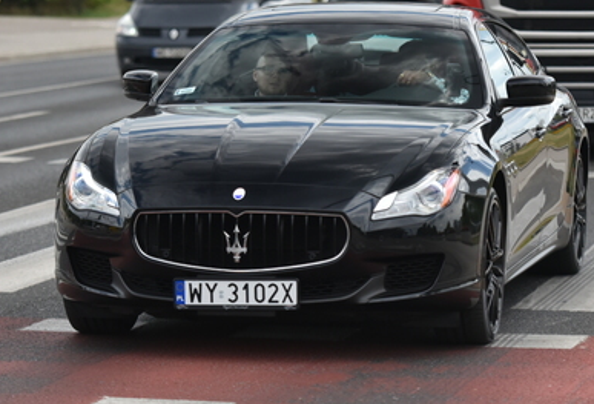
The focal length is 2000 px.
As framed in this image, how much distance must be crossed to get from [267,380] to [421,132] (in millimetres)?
1412

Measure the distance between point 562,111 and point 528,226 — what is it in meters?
1.30

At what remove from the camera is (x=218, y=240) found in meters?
8.09

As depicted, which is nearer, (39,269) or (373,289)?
(373,289)

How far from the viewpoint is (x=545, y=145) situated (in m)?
10.0

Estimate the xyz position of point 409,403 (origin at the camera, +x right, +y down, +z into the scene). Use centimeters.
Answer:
(41, 74, 740)

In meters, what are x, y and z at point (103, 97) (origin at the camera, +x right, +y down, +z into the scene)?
(-2.51, -1.35, 25.92)

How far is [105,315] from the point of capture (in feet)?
28.3

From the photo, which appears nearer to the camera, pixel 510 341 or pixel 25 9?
pixel 510 341

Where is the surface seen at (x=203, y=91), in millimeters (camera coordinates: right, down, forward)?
(-448, -528, 9564)

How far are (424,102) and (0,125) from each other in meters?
12.8

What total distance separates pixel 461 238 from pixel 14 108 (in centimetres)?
1635

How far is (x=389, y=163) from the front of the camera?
825 centimetres

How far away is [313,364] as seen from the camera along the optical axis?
8176 mm

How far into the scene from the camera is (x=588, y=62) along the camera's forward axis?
688 inches

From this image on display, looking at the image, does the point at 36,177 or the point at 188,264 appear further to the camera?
the point at 36,177

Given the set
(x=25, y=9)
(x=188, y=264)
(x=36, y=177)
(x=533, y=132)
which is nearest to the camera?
(x=188, y=264)

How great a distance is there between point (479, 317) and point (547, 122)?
6.45ft

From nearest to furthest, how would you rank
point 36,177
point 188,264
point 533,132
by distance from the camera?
point 188,264 < point 533,132 < point 36,177

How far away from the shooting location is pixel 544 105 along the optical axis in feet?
32.8

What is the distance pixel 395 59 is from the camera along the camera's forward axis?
31.2ft

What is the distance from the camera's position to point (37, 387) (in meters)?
7.66

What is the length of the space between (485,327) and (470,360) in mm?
295
